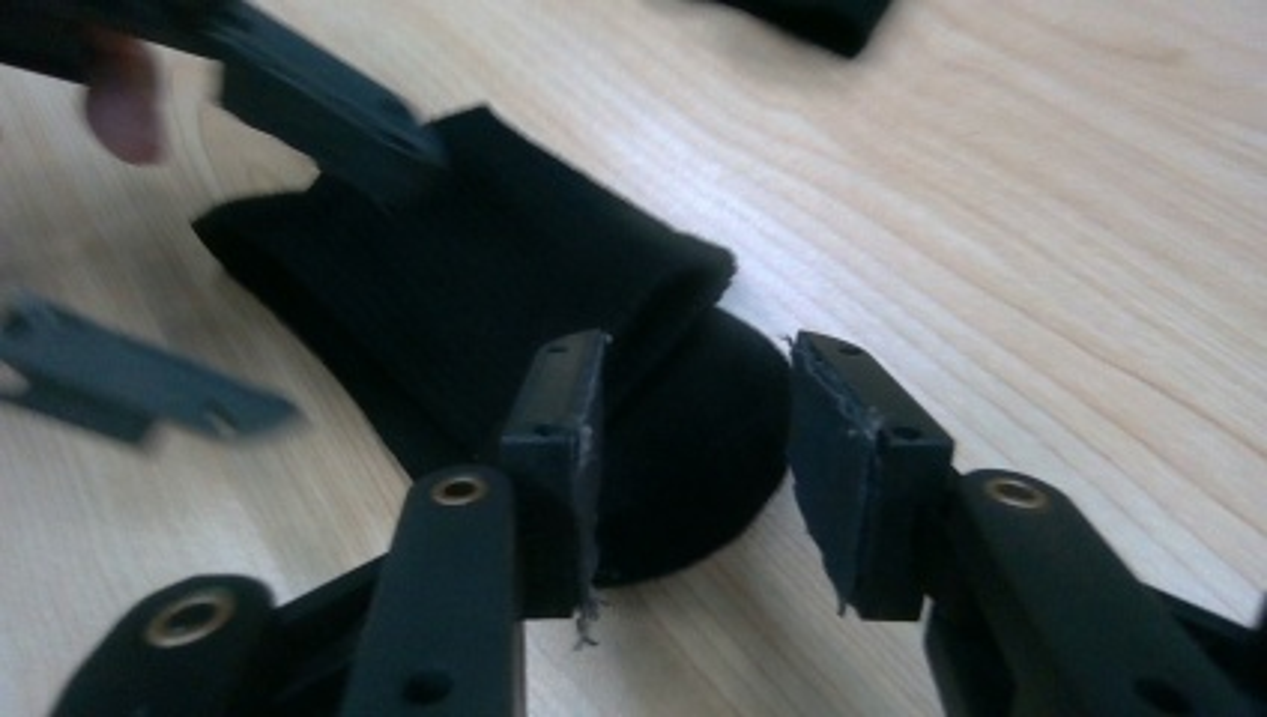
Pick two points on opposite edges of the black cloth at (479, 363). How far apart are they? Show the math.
Physical size ≈ 8.5 cm
Endpoints: (413, 476), (588, 180)
Size in pixels = sqrt((588 - 413)^2 + (476 - 180)^2) = 344 px
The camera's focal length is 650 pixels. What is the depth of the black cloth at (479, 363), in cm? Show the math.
Depth = focal length * physical size / size in pixels = 650 * 8.5 / 344 = 16.1 cm
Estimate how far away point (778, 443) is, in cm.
13.0
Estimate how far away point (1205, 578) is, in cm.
12.7
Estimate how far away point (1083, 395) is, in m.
0.145
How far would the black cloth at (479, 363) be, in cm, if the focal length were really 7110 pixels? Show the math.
Depth = focal length * physical size / size in pixels = 7110 * 8.5 / 344 = 175.7 cm
